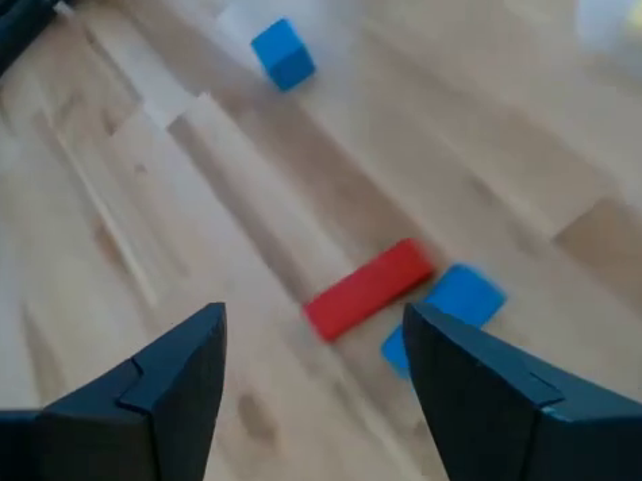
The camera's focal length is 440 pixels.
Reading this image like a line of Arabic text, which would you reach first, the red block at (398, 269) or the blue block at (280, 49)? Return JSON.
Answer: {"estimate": "the red block"}
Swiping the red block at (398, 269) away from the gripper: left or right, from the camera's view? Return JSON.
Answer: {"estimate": "right"}
